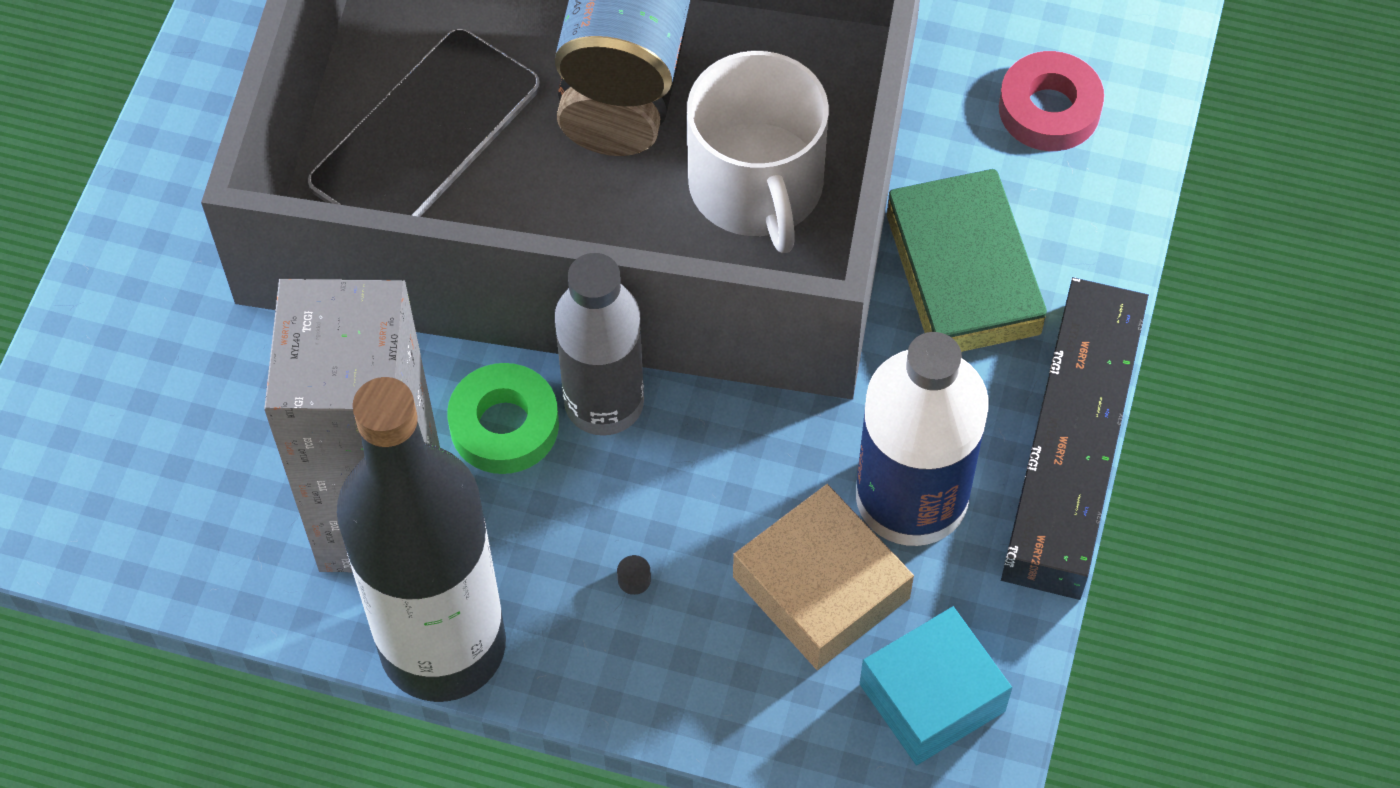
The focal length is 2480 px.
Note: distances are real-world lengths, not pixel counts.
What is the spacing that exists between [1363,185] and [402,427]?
1.77 metres

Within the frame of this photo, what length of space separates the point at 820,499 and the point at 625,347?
0.15 m

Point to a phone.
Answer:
(426,128)

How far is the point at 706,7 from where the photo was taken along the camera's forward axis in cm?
169.6

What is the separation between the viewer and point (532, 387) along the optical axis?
1.54 metres

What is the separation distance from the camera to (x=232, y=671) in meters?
2.46

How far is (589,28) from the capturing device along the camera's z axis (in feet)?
4.96

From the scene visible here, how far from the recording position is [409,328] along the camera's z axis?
137.5cm

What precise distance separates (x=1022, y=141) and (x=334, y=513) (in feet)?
1.74

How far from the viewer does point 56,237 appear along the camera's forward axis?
2.71 meters

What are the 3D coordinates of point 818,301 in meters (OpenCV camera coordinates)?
(0.070, -0.054, 1.457)

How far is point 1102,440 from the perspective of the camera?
150.0 cm

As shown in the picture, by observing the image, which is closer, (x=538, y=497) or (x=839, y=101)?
(x=538, y=497)

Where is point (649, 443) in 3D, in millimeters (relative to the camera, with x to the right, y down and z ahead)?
(-31, 31, 1540)

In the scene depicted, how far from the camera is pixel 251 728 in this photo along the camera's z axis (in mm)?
2436

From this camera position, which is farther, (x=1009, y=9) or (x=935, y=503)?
(x=1009, y=9)

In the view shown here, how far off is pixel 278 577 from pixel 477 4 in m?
0.44

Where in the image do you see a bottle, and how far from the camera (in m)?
(920, 442), 1.396 m
